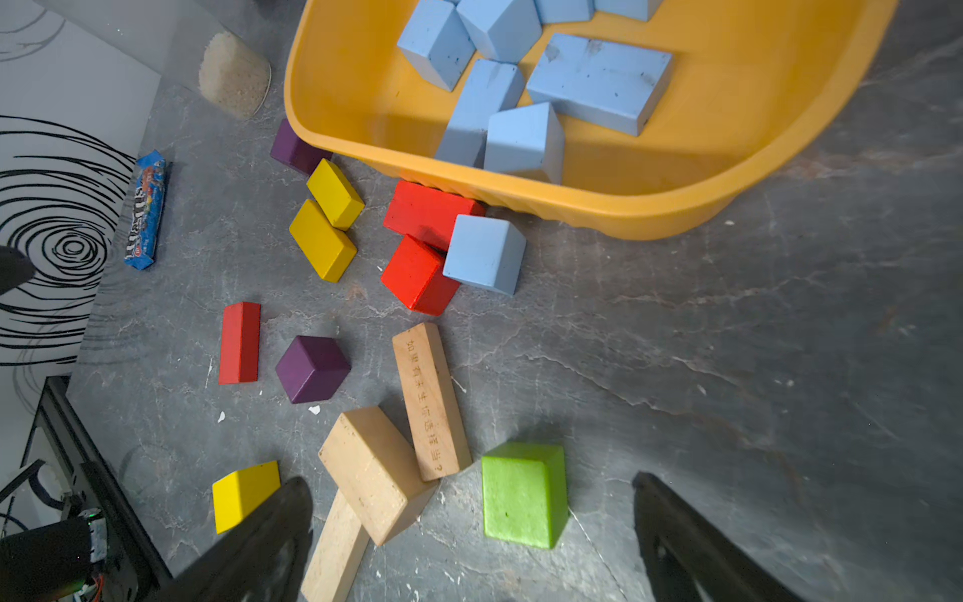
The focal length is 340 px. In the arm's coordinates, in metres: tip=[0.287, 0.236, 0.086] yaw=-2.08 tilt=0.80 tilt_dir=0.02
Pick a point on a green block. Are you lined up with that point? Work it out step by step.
Green block: pixel (523, 469)
Going straight down, the gripper lands at: (528, 455)
Gap right in the image ≈ -0.002 m
Gap up in the image ≈ -0.005 m
Image right, in the arm's axes = (cos(yaw), sin(yaw)) = (cos(-2.08), sin(-2.08)) = (-0.487, -0.873)
Image up, in the arm's axes = (-sin(yaw), cos(yaw)) = (0.873, -0.487)
Move = gap right · image right + gap up · image up = -0.002 · (-0.487, -0.873) + (-0.005) · (0.873, -0.487) = (-0.003, 0.004) m
Goal = tip + move = (0.287, 0.236) + (-0.003, 0.004) = (0.284, 0.240) m
Distance to move = √((-0.003)² + 0.004²) = 0.005 m
Lined up (within 0.02 m)? 0.005 < 0.02, so yes
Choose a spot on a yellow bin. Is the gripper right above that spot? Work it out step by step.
Yellow bin: pixel (770, 59)
Going straight down, the gripper lands at: (528, 455)
Gap right in the image ≈ 0.101 m
Gap up in the image ≈ 0.151 m
Image right, in the arm's axes = (cos(yaw), sin(yaw)) = (cos(-2.08), sin(-2.08)) = (-0.487, -0.873)
Image up, in the arm's axes = (-sin(yaw), cos(yaw)) = (0.873, -0.487)
Move = gap right · image right + gap up · image up = 0.101 · (-0.487, -0.873) + 0.151 · (0.873, -0.487) = (0.083, -0.162) m
Goal = tip + move = (0.287, 0.236) + (0.083, -0.162) = (0.370, 0.074) m
Distance to move = √(0.083² + (-0.162)²) = 0.182 m
Lined up (within 0.02 m)? 0.182 ≥ 0.02, so no
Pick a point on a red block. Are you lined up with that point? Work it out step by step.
Red block: pixel (242, 314)
Going straight down, the gripper lands at: (528, 455)
Gap right in the image ≈ -0.239 m
Gap up in the image ≈ 0.071 m
Image right, in the arm's axes = (cos(yaw), sin(yaw)) = (cos(-2.08), sin(-2.08)) = (-0.487, -0.873)
Image up, in the arm's axes = (-sin(yaw), cos(yaw)) = (0.873, -0.487)
Move = gap right · image right + gap up · image up = -0.239 · (-0.487, -0.873) + 0.071 · (0.873, -0.487) = (0.178, 0.174) m
Goal = tip + move = (0.287, 0.236) + (0.178, 0.174) = (0.465, 0.410) m
Distance to move = √(0.178² + 0.174²) = 0.249 m
Lined up (within 0.02 m)? 0.249 ≥ 0.02, so no
